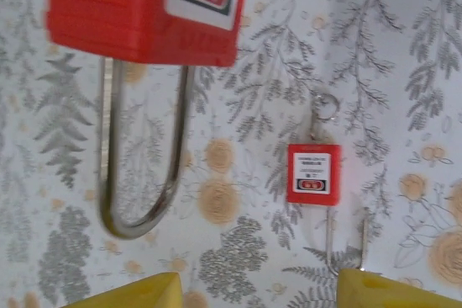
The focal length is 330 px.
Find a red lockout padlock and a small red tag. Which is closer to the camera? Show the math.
Red lockout padlock: pixel (159, 14), depth ≈ 5.0 cm
Small red tag: pixel (313, 170), depth ≈ 24.4 cm
Depths: 5.0 < 24.4
Closer to the camera: red lockout padlock
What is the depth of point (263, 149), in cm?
28.2
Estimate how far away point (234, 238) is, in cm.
29.5
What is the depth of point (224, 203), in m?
0.30
